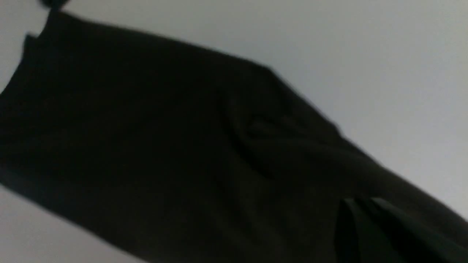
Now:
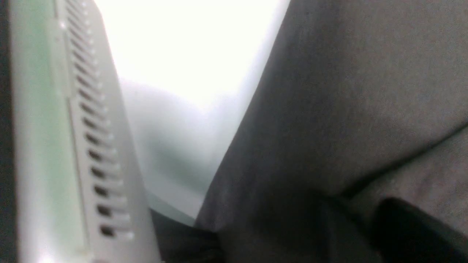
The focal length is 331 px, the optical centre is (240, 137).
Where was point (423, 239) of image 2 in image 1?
on the gripper
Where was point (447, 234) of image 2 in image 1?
on the gripper
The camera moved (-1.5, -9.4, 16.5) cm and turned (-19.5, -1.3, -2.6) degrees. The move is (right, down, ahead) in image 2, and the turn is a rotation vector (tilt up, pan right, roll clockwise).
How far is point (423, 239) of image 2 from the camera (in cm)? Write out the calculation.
Same point in image 1: it moves with the camera, so can't triangulate
Estimated depth ≈ 8.8 cm
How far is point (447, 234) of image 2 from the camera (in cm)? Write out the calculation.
Same point in image 1: it moves with the camera, so can't triangulate
Estimated depth ≈ 8.9 cm
